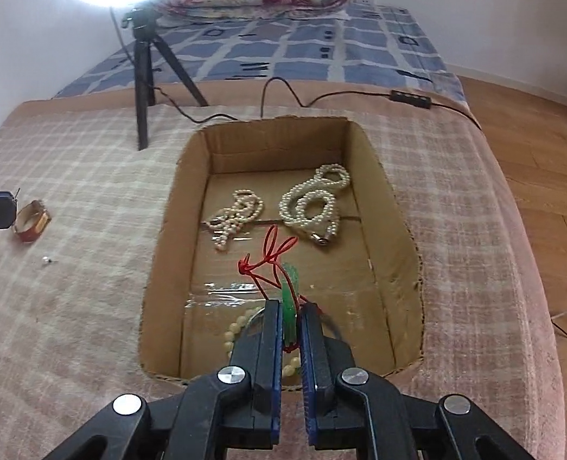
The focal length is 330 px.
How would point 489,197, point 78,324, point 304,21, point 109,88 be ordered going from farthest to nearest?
point 304,21
point 109,88
point 489,197
point 78,324

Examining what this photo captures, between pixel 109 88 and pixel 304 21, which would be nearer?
pixel 109 88

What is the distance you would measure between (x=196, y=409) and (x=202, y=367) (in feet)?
0.562

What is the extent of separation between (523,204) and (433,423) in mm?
986

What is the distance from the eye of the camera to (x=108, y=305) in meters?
0.264

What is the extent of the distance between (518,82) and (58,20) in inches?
78.47

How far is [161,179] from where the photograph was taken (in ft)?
1.247

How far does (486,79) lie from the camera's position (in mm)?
1370

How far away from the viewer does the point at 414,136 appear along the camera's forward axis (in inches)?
16.35

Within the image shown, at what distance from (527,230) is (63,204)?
3.302ft

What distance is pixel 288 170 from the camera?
0.368 meters

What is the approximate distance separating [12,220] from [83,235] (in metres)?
0.192

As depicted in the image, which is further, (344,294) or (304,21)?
(304,21)

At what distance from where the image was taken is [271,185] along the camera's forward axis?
352 millimetres

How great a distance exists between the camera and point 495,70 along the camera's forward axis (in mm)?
1316

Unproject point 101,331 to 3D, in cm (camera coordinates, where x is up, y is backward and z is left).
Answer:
(-8.8, -24.8, 15.6)

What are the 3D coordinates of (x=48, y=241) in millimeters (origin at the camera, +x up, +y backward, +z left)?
(-15, -319, 274)

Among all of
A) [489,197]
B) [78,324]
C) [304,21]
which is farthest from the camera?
[304,21]

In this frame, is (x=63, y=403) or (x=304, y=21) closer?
(x=63, y=403)

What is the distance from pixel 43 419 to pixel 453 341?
0.342 metres

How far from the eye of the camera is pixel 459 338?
227 mm

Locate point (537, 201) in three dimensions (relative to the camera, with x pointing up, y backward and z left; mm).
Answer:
(80, -792, -768)

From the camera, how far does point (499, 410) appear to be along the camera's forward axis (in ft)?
0.593
